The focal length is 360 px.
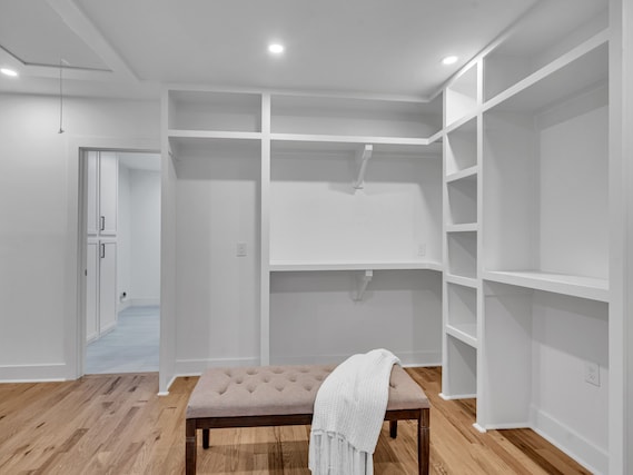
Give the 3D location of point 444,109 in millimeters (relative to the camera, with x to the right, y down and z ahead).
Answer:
(953, -958, 2778)

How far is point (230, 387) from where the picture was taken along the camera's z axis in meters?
1.75

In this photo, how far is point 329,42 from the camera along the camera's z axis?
219 centimetres

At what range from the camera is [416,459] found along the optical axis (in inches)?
77.0

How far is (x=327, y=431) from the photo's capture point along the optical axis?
1.60 metres

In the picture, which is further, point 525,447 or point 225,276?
point 225,276

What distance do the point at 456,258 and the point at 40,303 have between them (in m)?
3.37

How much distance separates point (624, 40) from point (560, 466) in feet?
6.53

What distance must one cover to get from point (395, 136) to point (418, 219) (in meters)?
0.79

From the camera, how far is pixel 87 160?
10.2ft

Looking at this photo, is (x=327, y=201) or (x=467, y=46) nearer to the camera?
(x=467, y=46)

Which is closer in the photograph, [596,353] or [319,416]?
[319,416]

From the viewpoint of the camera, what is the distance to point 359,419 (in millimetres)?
1618

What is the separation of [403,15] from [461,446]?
7.79 feet

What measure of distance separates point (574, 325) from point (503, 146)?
1.10 meters

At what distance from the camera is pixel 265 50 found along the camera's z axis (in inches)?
90.0

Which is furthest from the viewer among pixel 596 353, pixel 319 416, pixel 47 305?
pixel 47 305

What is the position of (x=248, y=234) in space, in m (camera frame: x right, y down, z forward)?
(-0.60, -0.03, 3.17)

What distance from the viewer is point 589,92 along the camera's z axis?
1.95 metres

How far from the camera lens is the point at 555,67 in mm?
1746

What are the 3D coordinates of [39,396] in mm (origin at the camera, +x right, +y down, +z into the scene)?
(-2084, 1196, 2655)

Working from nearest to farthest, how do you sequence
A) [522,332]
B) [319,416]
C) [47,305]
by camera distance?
[319,416] → [522,332] → [47,305]

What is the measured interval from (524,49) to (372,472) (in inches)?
96.8
